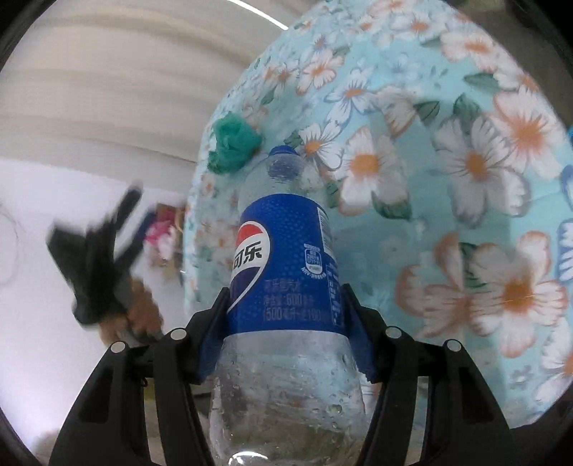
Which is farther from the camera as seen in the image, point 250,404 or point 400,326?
point 400,326

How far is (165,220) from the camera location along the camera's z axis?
133.0 cm

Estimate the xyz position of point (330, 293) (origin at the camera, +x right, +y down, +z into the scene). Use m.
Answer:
(0.019, 0.024, 0.091)

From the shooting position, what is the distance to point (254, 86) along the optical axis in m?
0.338

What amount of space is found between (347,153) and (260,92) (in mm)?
250

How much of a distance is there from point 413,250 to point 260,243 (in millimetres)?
92

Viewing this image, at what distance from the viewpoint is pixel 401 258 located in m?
0.124

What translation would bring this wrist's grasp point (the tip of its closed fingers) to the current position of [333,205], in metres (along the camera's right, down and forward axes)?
(0.035, -0.061, 0.037)

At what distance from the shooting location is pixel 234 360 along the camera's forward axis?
0.076 metres

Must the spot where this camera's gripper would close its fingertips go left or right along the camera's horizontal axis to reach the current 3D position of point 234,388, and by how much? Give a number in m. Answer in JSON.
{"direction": "left", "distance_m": 0.021}

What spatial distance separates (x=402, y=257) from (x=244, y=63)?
4.113 ft

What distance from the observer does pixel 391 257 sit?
5.09 inches

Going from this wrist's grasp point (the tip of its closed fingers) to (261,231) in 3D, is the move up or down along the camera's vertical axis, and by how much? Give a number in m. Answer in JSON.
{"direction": "up", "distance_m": 0.039}

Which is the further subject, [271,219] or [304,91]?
[304,91]

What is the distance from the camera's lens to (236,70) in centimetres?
92.8

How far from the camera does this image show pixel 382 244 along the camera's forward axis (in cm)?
13.5

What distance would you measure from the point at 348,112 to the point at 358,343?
6.90 inches

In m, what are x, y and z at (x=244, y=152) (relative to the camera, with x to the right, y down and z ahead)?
(-0.055, -0.111, 0.271)

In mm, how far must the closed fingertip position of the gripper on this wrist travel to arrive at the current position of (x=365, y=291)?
54

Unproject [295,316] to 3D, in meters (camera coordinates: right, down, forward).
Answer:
(0.003, 0.030, 0.080)

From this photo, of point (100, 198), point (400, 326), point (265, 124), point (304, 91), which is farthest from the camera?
point (100, 198)

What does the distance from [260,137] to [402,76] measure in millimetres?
197

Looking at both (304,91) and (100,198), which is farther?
(100,198)

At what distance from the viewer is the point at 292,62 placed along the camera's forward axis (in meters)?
0.248

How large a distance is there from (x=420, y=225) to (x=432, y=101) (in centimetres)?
9.6

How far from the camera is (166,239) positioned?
4.251ft

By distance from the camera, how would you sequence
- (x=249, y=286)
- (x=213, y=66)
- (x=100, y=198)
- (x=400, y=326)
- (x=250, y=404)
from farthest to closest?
1. (x=100, y=198)
2. (x=213, y=66)
3. (x=400, y=326)
4. (x=249, y=286)
5. (x=250, y=404)
